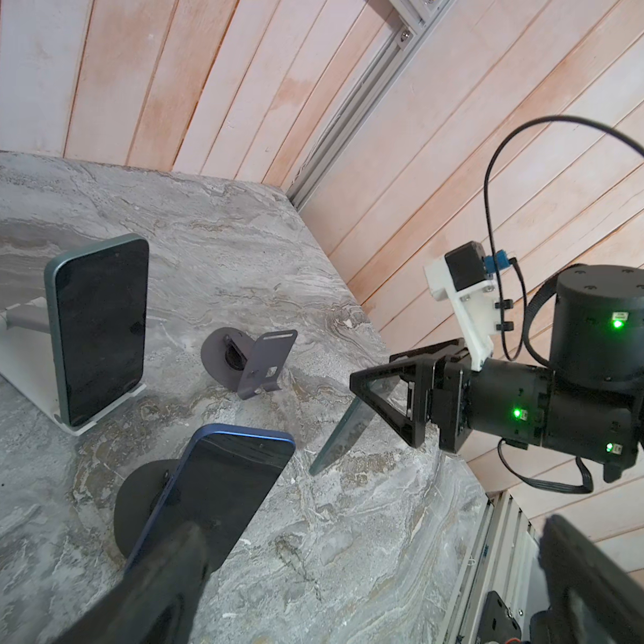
Operator: How far do the arm's fingertips sit from the white stand at <7, 334>? A rough figure will do.
Robot: About 37 cm from the white stand at <7, 334>.
Operator: Compared with the jaws, is the blue phone at <224, 490> on the left or the right?
Robot: Easy: left.
Operator: How far is the blue phone at <224, 490> beyond where the jaws currently end, along the gripper axis? A rough figure will do.
Robot: Roughly 12 cm.
